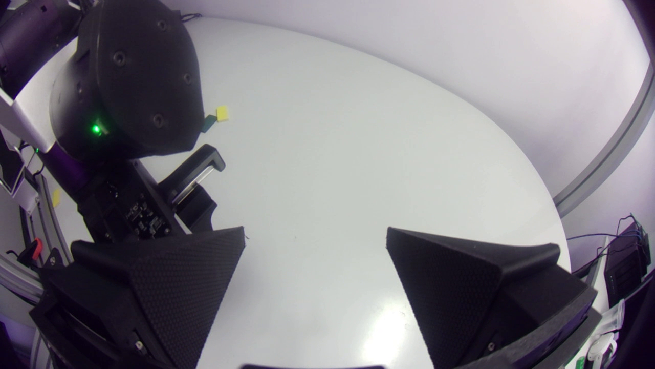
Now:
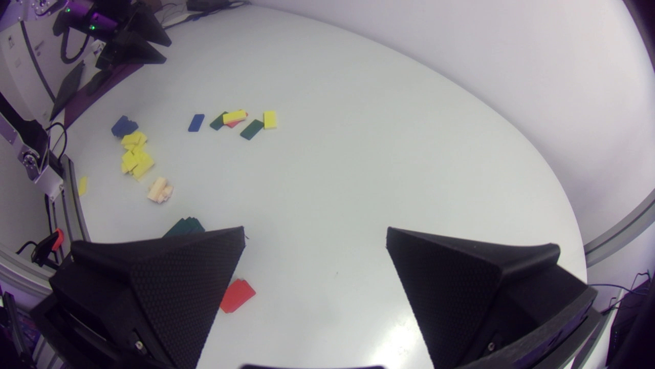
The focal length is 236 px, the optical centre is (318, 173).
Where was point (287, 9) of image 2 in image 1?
[235, 18]
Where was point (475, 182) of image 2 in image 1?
[423, 147]
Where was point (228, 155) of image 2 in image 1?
hidden
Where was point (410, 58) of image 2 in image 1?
[352, 49]
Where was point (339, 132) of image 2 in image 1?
[285, 116]
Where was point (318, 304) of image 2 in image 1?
[281, 269]
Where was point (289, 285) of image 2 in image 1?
[251, 254]
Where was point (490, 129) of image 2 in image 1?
[434, 101]
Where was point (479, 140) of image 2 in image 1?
[423, 111]
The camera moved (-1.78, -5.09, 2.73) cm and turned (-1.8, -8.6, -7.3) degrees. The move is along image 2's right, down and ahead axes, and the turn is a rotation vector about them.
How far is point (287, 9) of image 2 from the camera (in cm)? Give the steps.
Match in image 1: (235, 18)
Lens distortion: too large to triangulate
Depth by eye ≈ 76.8 cm
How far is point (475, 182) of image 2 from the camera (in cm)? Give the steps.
Match in image 1: (423, 147)
Lens distortion: too large to triangulate
Depth by eye ≈ 36.2 cm
